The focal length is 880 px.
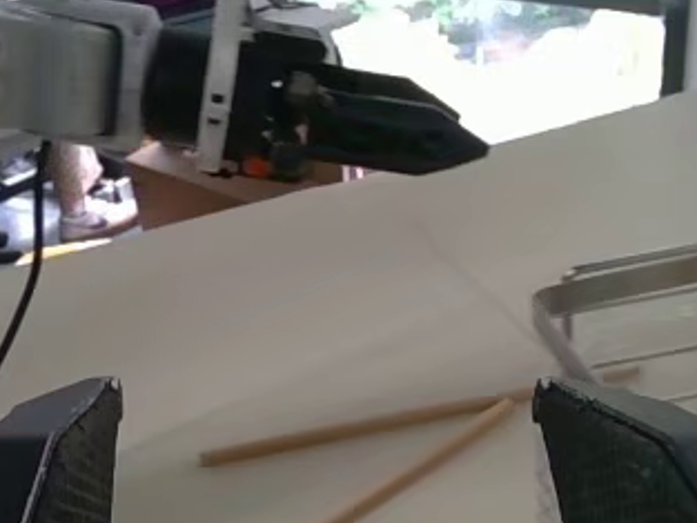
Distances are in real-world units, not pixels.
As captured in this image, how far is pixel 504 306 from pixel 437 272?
0.064 meters

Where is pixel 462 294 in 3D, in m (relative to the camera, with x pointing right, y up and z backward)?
(0.071, -0.022, -0.584)

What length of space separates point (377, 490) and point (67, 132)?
221 mm

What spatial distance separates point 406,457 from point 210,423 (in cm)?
11.4

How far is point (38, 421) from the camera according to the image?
0.077 m

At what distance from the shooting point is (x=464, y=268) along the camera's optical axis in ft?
2.030

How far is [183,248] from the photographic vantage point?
27.13 inches

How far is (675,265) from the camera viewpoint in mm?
306

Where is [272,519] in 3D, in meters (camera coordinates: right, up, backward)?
(-0.036, -0.124, -0.414)

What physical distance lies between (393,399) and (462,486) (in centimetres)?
7.9

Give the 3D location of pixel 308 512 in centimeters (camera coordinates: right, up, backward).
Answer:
(-1.9, -12.1, -41.7)

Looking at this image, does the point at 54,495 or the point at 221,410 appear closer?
the point at 54,495

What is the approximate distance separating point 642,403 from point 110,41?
1.008 feet

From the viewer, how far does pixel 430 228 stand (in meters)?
0.677

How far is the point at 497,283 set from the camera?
1.950ft

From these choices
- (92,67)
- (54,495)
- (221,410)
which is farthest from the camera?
(221,410)

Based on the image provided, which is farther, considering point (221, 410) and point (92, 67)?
point (221, 410)

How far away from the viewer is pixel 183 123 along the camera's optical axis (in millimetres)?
368

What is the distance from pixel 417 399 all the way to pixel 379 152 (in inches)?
6.47

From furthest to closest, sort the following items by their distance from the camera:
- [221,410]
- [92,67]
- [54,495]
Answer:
[221,410], [92,67], [54,495]

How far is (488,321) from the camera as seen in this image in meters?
0.553

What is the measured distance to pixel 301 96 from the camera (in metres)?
0.365
